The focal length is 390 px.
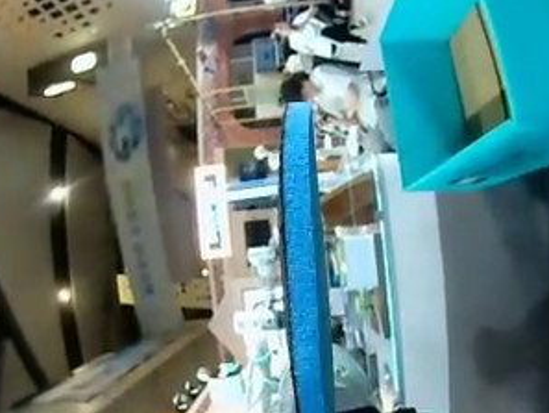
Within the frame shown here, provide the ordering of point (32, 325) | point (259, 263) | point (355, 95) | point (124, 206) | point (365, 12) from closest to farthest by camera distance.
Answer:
1. point (355, 95)
2. point (259, 263)
3. point (365, 12)
4. point (32, 325)
5. point (124, 206)

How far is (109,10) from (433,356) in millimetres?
6593

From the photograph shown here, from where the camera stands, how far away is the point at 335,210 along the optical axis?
4.962ft

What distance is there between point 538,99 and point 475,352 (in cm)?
56.3

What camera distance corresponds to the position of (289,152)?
0.284ft

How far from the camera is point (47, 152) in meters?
5.854

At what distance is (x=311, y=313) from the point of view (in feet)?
0.255

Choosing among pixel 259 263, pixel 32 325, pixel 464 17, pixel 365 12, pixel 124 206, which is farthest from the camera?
pixel 124 206

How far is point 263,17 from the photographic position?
243.78 inches

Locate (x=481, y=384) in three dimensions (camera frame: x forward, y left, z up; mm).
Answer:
(612, -396, -329)

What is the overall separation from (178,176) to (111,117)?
163.6 cm

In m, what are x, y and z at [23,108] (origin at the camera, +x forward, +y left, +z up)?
(5.530, 4.291, 1.898)

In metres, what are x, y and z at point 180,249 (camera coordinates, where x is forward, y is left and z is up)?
(6.824, 1.694, -0.711)

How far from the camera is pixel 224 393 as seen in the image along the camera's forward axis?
1.986 m

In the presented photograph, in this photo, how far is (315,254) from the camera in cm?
7.9

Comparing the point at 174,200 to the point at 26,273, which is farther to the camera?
the point at 174,200

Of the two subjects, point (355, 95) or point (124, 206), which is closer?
point (355, 95)

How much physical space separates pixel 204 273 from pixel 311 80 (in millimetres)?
5025

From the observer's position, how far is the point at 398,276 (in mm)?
1285

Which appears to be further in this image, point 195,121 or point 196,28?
point 195,121

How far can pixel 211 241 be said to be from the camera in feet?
22.099

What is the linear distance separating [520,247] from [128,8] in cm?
666.6

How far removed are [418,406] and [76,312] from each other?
6.260 metres
